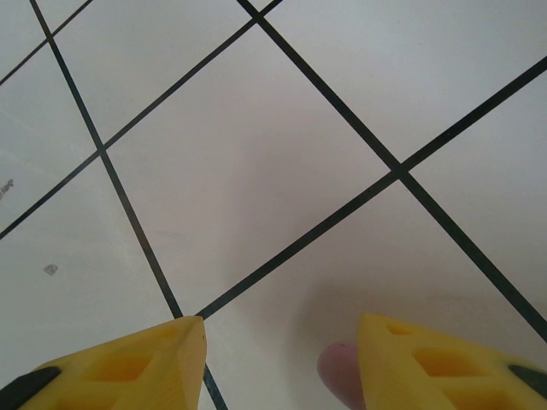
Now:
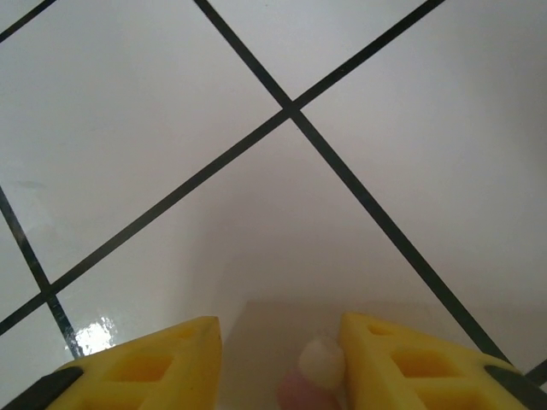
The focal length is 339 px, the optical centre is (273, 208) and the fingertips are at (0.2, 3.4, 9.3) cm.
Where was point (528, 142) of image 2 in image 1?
out of view
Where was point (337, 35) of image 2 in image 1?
[443, 97]
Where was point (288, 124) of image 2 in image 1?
[397, 185]
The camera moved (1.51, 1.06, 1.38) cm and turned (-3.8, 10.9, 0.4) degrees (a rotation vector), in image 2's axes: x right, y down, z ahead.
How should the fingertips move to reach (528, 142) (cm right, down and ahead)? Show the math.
In image 1: out of view, so can't triangulate
Depth by eye ≈ 9.5 cm
Right of the camera ≈ 7.3 cm
Down from the camera ≈ -1.9 cm
From the fingertips = (right, down, depth) − fingertips = (7.3, -1.9, 9.5) − (0.2, 3.4, 9.3) = (7.1, -5.3, 0.2) cm
Would the fingertips close on that exact spot? no
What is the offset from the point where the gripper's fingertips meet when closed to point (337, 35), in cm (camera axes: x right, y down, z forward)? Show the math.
In image 1: (443, 97)
Lens distortion: small
Without the rotation = (443, 97) rotated by (3.8, -10.9, -0.4) degrees = (371, 80)
Shift in y = 80 − 35 = 45 px
Pixels from centre = 80 − 208 = -128 px
Depth = (focal length × move down − pixels from centre × move ahead) ÷ shift = (339 × 1.06 − (-128) × 1.38) ÷ 45 = (359.34 − (-176.64)) ÷ 45 = 535.98 ÷ 45 = 11.9 cm
Right of the camera = (x − centre x) × depth ÷ focal length = (337 − 273) × 11.9 ÷ 339 = 2.2 cm
Down from the camera = (y − centre y) × depth ÷ focal length = (35 − 208) × 11.9 ÷ 339 = -6.1 cm
From the fingertips = (right, down, depth) − fingertips = (2.2, -6.1, 11.9) − (0.2, 3.4, 9.3) = (2.0, -9.5, 2.6) cm
Would the fingertips close on that exact spot? no
